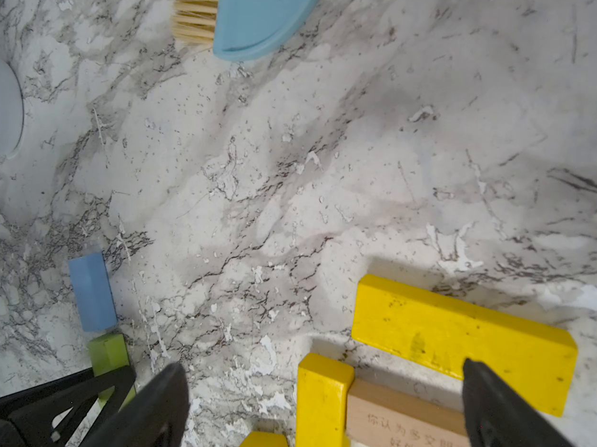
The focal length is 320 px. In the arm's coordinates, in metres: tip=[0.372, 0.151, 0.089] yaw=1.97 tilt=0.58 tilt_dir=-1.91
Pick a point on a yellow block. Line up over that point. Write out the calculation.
Yellow block: at (426, 327)
Spot straight below the gripper: (380, 301)
Offset right in the picture ≈ 0.023 m
Offset up in the picture ≈ -0.008 m
Picture right, in the arm's axes = (cos(yaw), sin(yaw)) = (cos(1.97), sin(1.97)) = (-0.389, 0.921)
Picture up, in the arm's axes = (-sin(yaw), cos(yaw)) = (-0.921, -0.389)
Move = offset right · picture right + offset up · picture up = 0.023 · (-0.389, 0.921) + (-0.008) · (-0.921, -0.389) = (-0.002, 0.024) m
Goal = tip + move = (0.372, 0.151) + (-0.002, 0.024) = (0.370, 0.175) m
Distance to move = √((-0.002)² + 0.024²) = 0.024 m
Lined up already (within 0.02 m)? 0.024 ≥ 0.02, so no
